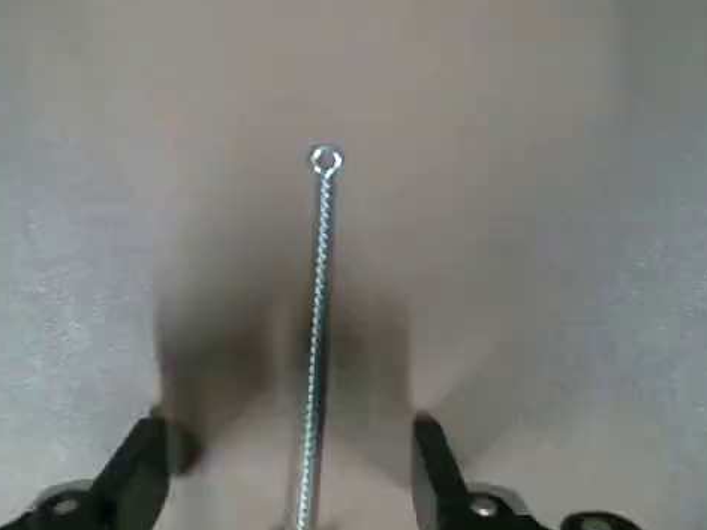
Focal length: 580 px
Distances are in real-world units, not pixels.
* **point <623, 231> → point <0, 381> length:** 16.3 centimetres
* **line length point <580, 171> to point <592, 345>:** 4.4 centimetres
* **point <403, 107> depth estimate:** 13.6 centimetres
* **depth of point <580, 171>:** 14.0 centimetres
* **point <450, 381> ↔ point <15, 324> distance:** 11.3 centimetres
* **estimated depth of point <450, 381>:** 15.1 centimetres
